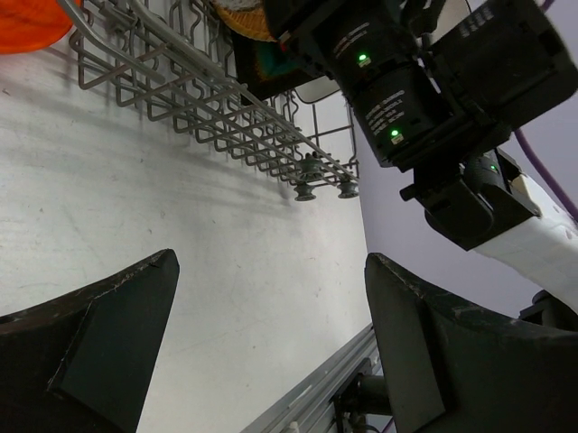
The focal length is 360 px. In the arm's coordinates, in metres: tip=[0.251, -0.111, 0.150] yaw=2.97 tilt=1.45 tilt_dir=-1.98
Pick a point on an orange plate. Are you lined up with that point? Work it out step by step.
Orange plate: at (32, 24)
Where the gripper would land if lowered vertically: (65, 290)
Error right in the picture ~ -0.070 m
Error up in the picture ~ 0.130 m
Picture right, in the arm's axes = (cos(yaw), sin(yaw)) = (cos(2.97), sin(2.97)) = (-0.985, 0.171)
Picture up, in the arm's axes = (-sin(yaw), cos(yaw)) = (-0.171, -0.985)
Move = error right * picture right + error up * picture up = -0.070 * (-0.985, 0.171) + 0.130 * (-0.171, -0.985) = (0.047, -0.140) m
Goal = tip + move = (0.251, -0.111) + (0.047, -0.140) = (0.298, -0.251) m
Distance to move = sqrt(0.047**2 + (-0.140)**2) = 0.148 m
Lined up (within 0.02 m)? 0.148 >= 0.02, so no
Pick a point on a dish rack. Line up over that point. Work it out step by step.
Dish rack: at (167, 47)
Where the gripper would land if lowered vertically: (65, 290)
Error right in the picture ~ -0.033 m, ignoring height (the point only appears right of the landing spot because of the viewpoint)
Error up in the picture ~ 0.118 m
Picture right, in the arm's axes = (cos(yaw), sin(yaw)) = (cos(2.97), sin(2.97)) = (-0.985, 0.171)
Picture up, in the arm's axes = (-sin(yaw), cos(yaw)) = (-0.171, -0.985)
Move = error right * picture right + error up * picture up = -0.033 * (-0.985, 0.171) + 0.118 * (-0.171, -0.985) = (0.012, -0.122) m
Goal = tip + move = (0.251, -0.111) + (0.012, -0.122) = (0.263, -0.233) m
Distance to move = sqrt(0.012**2 + (-0.122)**2) = 0.123 m
Lined up to begin with (within 0.02 m)? 0.123 >= 0.02, so no
